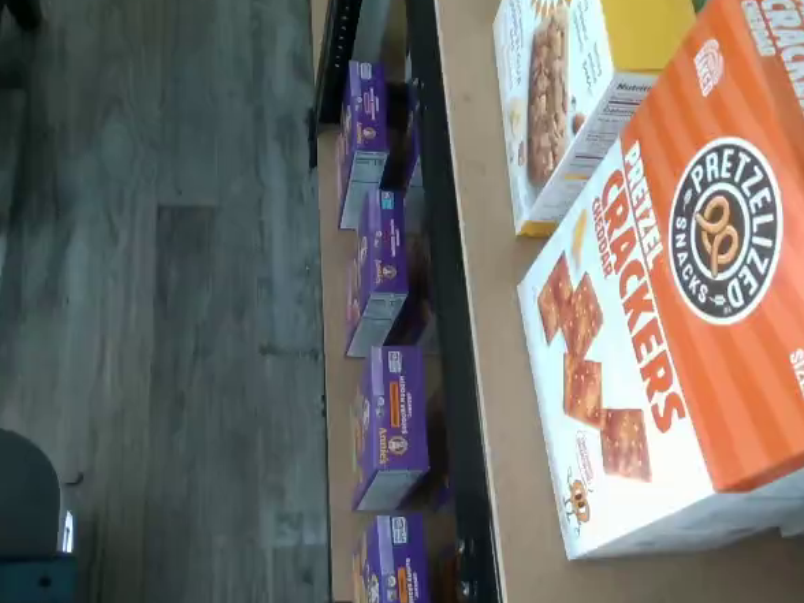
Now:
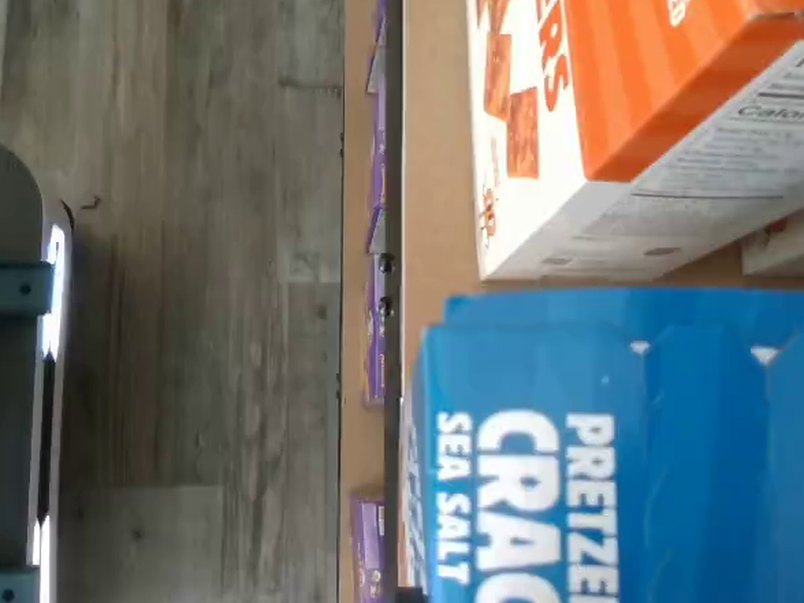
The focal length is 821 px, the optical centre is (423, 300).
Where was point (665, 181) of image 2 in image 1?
[777, 490]
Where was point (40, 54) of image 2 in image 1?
[29, 337]
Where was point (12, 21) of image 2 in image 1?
[3, 307]
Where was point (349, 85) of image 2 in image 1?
[329, 354]
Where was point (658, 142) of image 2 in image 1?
[785, 470]
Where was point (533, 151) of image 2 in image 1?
[642, 458]
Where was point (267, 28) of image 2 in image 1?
[247, 302]
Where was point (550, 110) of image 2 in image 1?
[662, 430]
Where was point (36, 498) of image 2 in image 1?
out of view
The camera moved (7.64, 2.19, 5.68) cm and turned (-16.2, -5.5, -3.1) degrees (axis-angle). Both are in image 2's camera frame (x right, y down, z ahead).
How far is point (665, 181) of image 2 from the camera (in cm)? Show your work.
Match in image 1: (777, 490)
Lens distortion: small
Corrected for the turn = (777, 490) rotated by (16.2, 5.5, 3.1) degrees = (858, 279)
Parallax in x = 858 − 665 = 193 px
Pixels from centre = 858 − 423 = 435 px
Depth = (focal length × move right − pixels from centre × move ahead) ÷ parallax = (821 × 7.64 − 435 × 5.68) ÷ 193 = (6272.44 − 2470.8) ÷ 193 = 3801.64 ÷ 193 = 19.7 cm
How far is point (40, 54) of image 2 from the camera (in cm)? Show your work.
Match in image 1: (29, 337)
Lens distortion: small
Corrected for the turn = (29, 337) rotated by (16.2, 5.5, 3.1) degrees = (117, 85)
Parallax in x = 117 − 40 = 77 px
Pixels from centre = 117 − 423 = -306 px
Depth = (focal length × move right − pixels from centre × move ahead) ÷ parallax = (821 × 7.64 − (-306) × 5.68) ÷ 77 = (6272.44 − (-1738.08)) ÷ 77 = 8010.52 ÷ 77 = 104.0 cm
